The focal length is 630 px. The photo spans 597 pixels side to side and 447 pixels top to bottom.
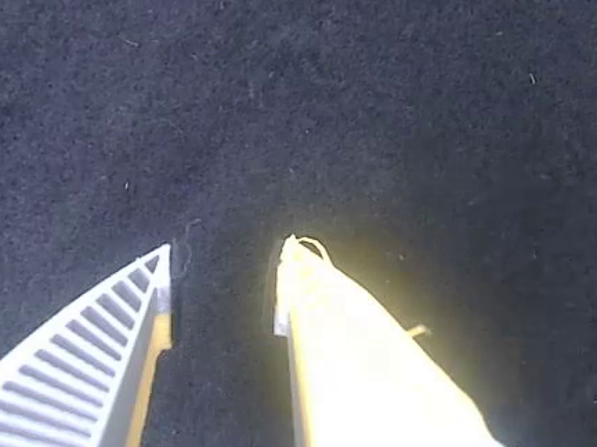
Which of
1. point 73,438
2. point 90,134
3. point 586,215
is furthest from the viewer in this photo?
point 586,215

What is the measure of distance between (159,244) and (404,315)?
0.065 m

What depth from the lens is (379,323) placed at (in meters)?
0.110

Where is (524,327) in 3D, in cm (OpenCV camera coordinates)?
(5.9, 2.7, 17.5)

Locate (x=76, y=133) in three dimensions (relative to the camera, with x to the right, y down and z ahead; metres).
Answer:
(-0.054, -0.022, 0.149)

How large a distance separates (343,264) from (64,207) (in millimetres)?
71

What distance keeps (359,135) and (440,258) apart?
3.8cm

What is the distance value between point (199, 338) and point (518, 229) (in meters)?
0.089

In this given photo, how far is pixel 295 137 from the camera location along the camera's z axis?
0.527 feet

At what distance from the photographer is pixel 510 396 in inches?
6.86

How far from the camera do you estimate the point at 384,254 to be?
0.166 metres

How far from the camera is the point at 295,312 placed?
114mm

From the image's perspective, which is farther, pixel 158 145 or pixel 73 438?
pixel 158 145

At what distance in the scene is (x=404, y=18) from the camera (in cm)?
16.7

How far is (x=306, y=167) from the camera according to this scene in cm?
16.1

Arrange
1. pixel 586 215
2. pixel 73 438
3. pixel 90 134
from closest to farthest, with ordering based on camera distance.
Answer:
1. pixel 73 438
2. pixel 90 134
3. pixel 586 215

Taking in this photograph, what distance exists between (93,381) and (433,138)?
4.38 inches

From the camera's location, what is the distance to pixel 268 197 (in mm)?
159

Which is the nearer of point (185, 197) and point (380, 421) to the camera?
point (380, 421)

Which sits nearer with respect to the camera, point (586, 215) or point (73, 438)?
point (73, 438)

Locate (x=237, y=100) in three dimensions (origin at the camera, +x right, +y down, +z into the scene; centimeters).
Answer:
(-1.6, -3.1, 15.7)

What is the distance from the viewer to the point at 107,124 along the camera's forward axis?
0.151 metres

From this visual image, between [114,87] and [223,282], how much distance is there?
0.183ft
